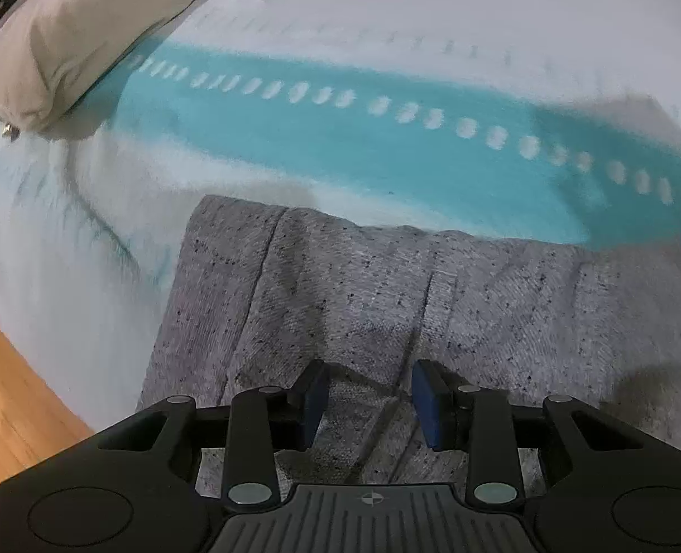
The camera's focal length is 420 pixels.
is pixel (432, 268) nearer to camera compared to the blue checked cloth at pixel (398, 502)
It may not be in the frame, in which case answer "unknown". unknown
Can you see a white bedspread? yep
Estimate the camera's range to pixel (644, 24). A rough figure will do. roughly 0.27 m
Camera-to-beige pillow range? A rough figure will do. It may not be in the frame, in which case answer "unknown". roughly 0.31 m
